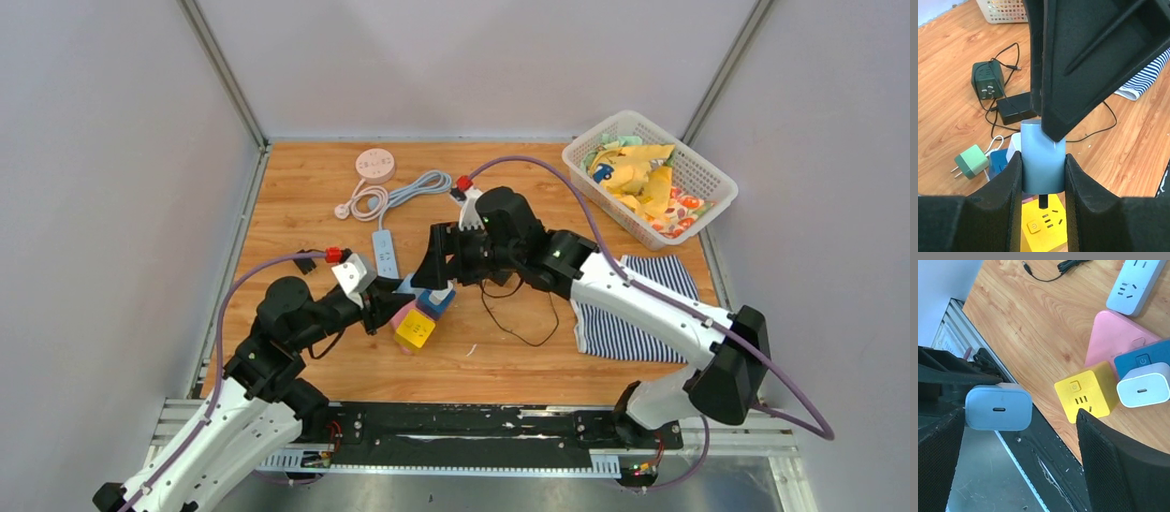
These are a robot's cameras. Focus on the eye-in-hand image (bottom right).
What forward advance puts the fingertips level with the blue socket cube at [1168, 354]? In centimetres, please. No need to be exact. 8 centimetres.
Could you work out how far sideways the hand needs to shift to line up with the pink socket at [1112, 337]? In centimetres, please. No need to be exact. Right 12 centimetres.
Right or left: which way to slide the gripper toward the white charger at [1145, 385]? Right.
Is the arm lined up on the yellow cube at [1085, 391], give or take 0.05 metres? No.
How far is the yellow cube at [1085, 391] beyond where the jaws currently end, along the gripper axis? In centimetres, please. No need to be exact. 9 centimetres.
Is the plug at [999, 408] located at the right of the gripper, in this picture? No.
